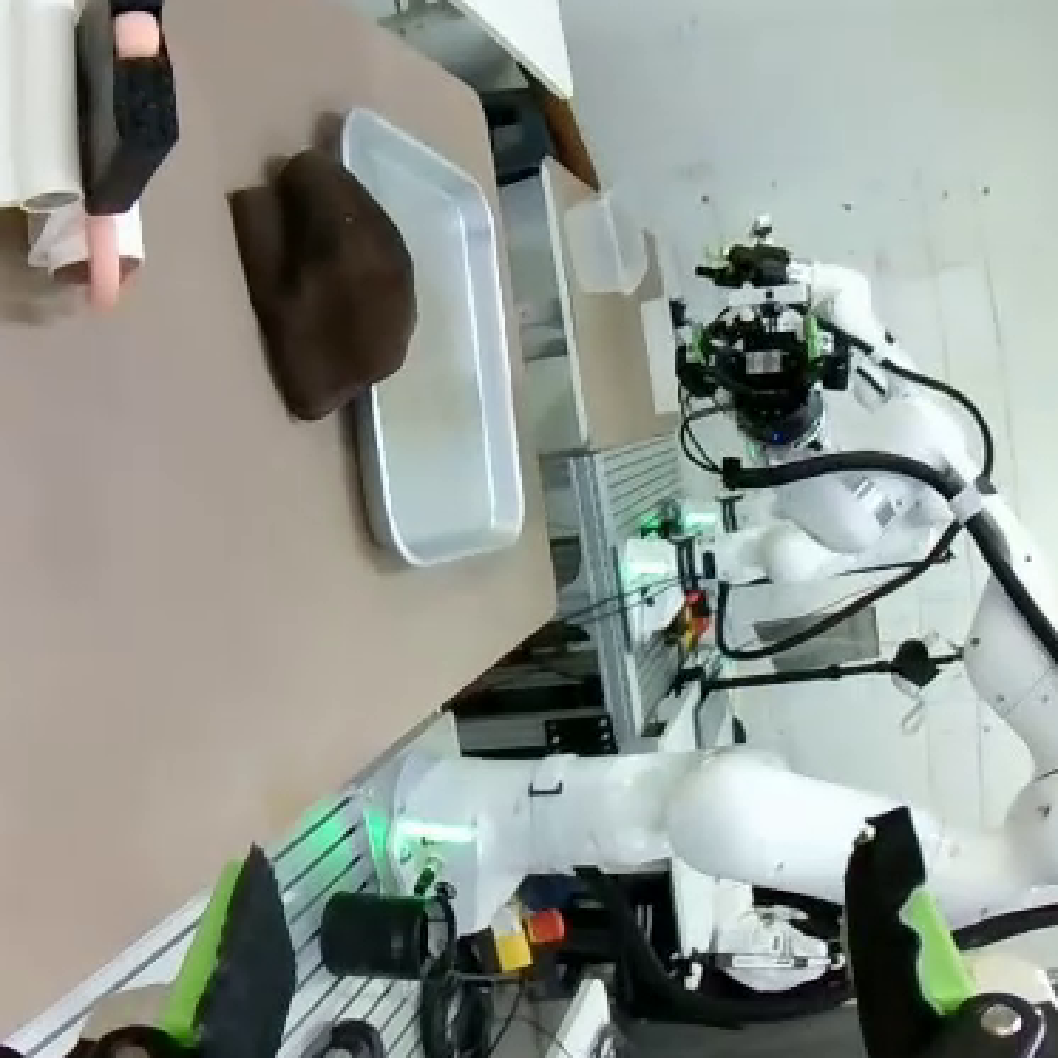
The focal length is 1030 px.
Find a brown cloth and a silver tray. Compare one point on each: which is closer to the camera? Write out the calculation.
Brown cloth: at (327, 262), depth ≈ 63.5 cm
Silver tray: at (435, 429), depth ≈ 88.0 cm
Comparison: 63.5 < 88.0
Closer to the camera: brown cloth
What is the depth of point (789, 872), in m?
0.825
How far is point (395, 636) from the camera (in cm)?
77.0
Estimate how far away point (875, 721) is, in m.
3.483
